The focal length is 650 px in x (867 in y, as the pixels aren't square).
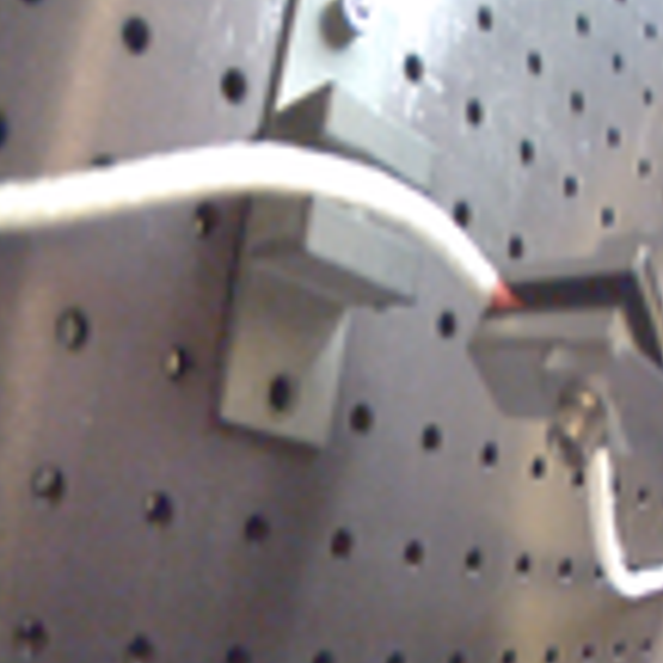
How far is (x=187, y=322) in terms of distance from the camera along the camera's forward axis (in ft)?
0.455

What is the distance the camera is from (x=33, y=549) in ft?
0.395

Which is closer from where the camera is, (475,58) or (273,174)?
(273,174)

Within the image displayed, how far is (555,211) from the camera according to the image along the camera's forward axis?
0.677 ft

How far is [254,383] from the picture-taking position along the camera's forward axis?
0.143 meters

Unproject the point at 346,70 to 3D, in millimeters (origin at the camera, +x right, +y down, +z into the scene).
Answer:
(4, -49, 158)

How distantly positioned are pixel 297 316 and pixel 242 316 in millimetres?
14

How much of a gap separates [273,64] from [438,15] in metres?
0.057

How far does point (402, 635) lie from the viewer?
174mm

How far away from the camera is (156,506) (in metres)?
0.143

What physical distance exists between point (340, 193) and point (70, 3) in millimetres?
65

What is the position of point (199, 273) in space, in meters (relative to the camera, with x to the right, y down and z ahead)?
(-0.029, -0.010, 0.140)

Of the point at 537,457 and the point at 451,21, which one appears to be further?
the point at 537,457

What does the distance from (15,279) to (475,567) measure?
0.476 feet

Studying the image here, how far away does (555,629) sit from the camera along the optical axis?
0.699 feet

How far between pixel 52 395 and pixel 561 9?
0.189 meters

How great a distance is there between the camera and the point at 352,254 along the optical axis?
129 mm

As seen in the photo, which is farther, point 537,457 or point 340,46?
point 537,457

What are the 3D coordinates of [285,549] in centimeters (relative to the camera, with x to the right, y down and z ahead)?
(-1.1, 4.0, 15.3)

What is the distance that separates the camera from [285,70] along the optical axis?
14.8cm

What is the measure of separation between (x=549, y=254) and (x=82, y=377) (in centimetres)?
14.8

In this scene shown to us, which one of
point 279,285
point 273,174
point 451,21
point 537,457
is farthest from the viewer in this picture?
point 537,457

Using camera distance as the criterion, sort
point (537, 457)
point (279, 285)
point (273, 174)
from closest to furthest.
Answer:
point (273, 174) → point (279, 285) → point (537, 457)
